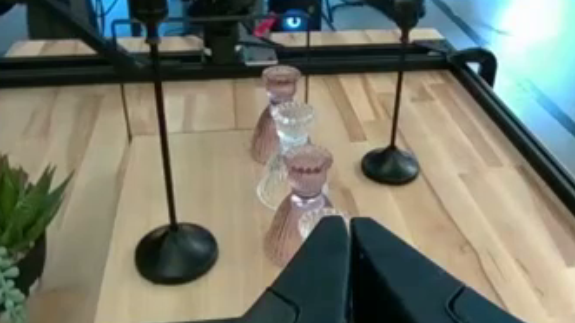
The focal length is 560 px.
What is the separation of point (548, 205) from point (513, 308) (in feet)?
0.558

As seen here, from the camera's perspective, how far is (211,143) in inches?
24.94

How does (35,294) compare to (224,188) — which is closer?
(35,294)

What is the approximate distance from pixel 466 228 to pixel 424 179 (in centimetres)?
9.0

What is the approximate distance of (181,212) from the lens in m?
0.533

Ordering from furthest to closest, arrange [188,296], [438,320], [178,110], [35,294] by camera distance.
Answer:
[178,110] > [35,294] > [188,296] > [438,320]

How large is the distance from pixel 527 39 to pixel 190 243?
3301 mm

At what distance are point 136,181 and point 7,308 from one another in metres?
0.172

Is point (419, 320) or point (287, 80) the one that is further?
point (287, 80)

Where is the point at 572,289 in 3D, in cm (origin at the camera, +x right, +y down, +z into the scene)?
(26.0, 11.7, 50.8)

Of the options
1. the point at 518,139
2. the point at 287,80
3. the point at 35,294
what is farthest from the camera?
the point at 518,139

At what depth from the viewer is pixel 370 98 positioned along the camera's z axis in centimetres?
82.3

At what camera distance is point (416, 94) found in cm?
83.5

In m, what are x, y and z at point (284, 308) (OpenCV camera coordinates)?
(0.000, 0.018, 0.070)

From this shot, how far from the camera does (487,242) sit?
22.16 inches

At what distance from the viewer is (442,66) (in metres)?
0.911

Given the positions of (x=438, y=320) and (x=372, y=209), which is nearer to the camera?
(x=438, y=320)

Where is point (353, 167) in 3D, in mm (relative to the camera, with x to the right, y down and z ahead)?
(79, 7, 673)

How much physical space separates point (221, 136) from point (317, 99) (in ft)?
0.711

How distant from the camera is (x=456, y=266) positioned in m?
0.534

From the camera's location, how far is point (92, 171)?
26.19 inches

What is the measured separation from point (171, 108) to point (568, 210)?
520mm

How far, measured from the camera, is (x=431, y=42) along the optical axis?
0.958 meters
